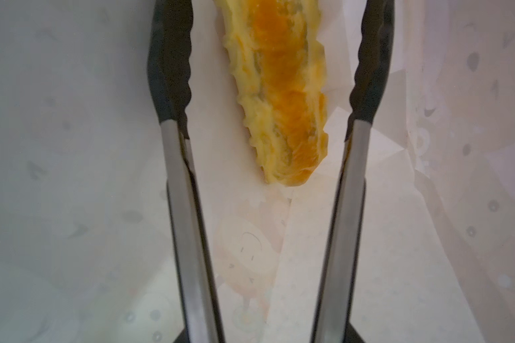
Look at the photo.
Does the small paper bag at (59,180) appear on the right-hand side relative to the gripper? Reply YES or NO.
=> NO.
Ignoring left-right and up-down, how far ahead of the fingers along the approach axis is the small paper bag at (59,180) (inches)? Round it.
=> 2 in.
